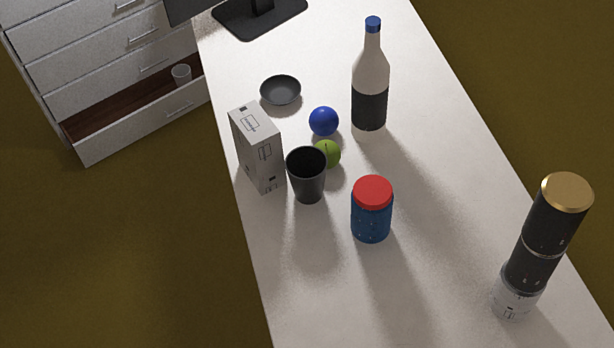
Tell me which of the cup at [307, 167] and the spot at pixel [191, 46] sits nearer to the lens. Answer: the cup at [307, 167]
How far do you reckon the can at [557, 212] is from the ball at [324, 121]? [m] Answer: 0.59 meters
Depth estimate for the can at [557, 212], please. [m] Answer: 0.77 meters
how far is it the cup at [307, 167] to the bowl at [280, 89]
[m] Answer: 0.27 meters
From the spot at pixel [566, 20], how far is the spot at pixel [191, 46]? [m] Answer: 1.54 meters
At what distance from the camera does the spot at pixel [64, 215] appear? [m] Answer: 2.03 meters
